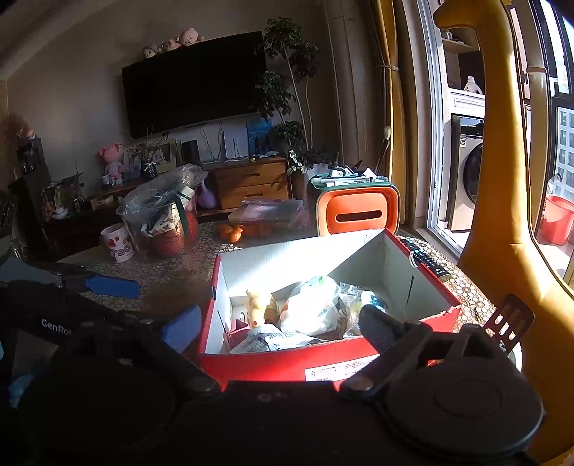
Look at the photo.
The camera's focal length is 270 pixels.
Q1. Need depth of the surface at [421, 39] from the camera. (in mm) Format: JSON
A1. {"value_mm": 1073}

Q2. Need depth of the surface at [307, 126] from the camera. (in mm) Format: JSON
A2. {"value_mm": 1802}

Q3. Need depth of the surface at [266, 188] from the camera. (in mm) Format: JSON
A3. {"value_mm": 1863}

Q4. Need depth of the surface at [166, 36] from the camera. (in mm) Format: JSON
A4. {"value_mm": 1544}

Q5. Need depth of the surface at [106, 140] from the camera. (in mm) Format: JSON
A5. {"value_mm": 1920}

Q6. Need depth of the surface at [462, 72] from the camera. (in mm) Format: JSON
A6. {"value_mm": 1424}

